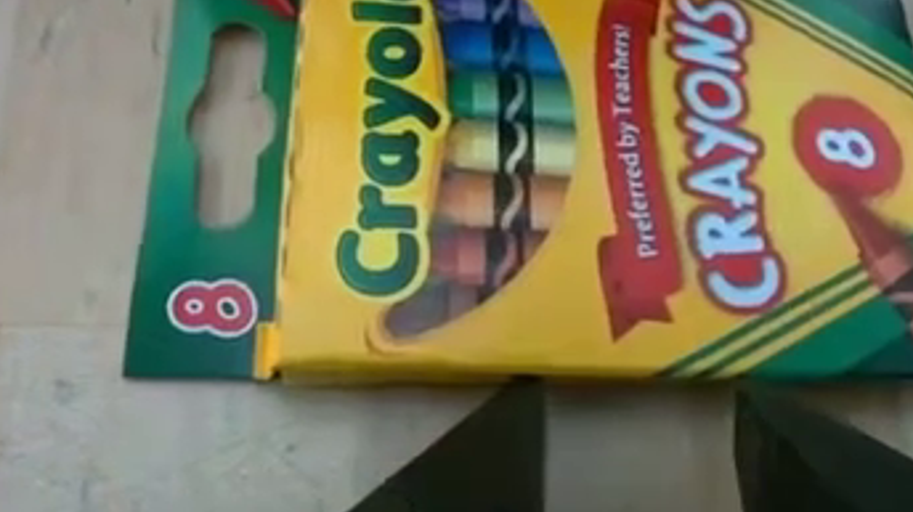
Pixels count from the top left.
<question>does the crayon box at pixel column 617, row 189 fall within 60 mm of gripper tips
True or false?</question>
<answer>true</answer>
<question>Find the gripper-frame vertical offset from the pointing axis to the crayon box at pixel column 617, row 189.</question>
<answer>up: 26 mm</answer>
